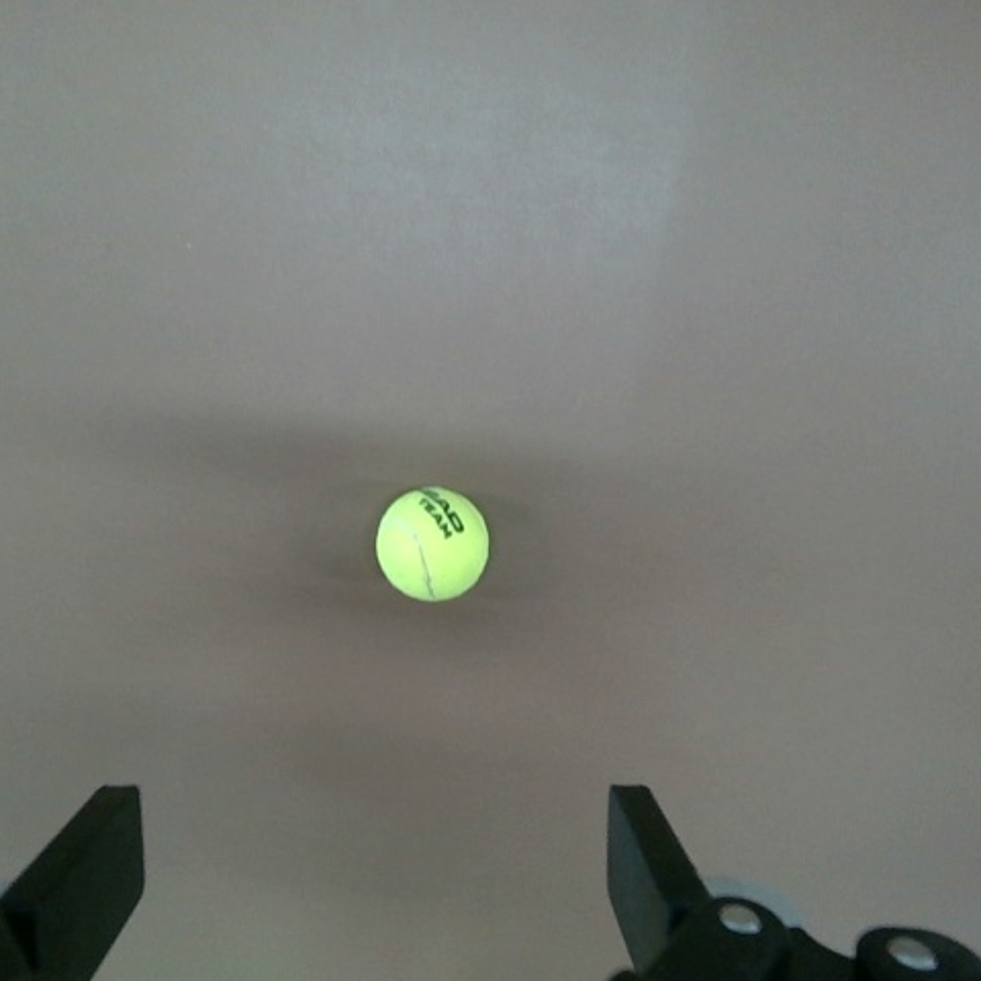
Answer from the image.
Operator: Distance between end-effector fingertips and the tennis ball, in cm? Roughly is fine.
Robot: 28 centimetres
